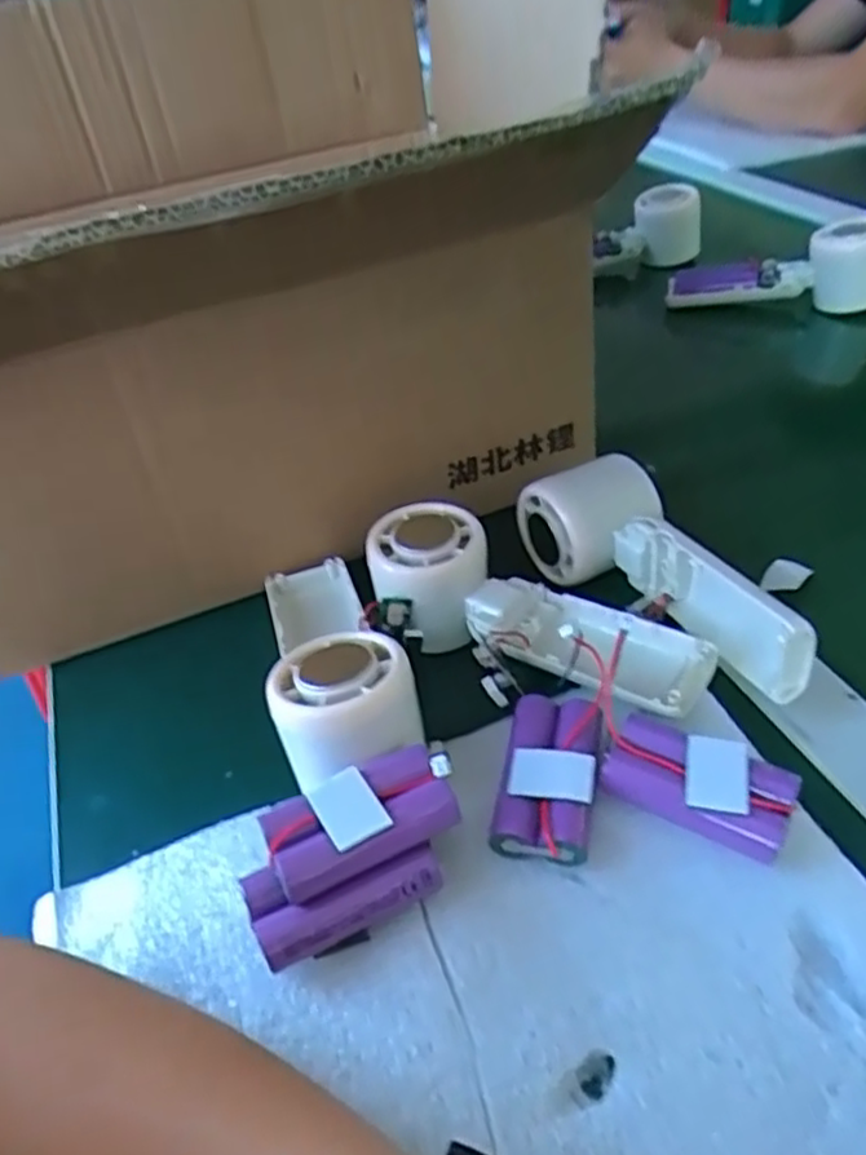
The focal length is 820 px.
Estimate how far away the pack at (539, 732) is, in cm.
32.3
